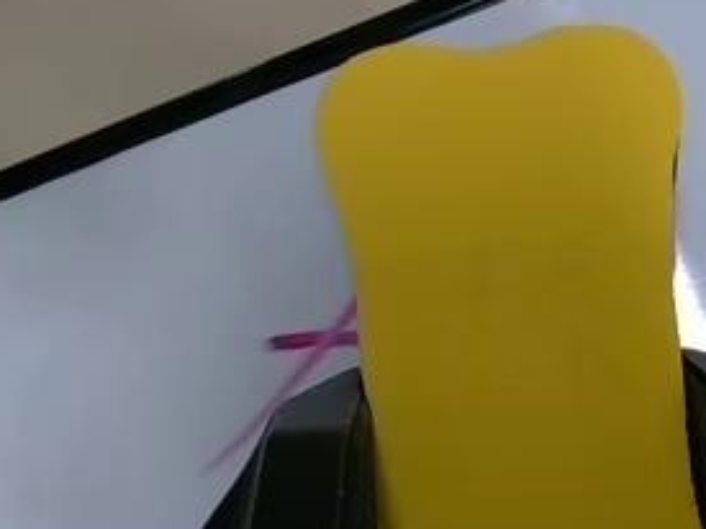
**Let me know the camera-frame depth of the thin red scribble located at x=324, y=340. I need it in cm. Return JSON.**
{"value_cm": 11.4}

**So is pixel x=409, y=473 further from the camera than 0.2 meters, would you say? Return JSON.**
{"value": false}

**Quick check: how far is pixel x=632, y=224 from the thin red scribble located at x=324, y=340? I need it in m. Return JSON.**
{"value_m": 0.039}

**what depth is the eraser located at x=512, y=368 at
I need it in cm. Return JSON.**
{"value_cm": 8.8}

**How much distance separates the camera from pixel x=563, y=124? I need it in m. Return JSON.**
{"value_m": 0.094}

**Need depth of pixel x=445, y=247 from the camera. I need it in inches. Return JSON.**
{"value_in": 3.6}

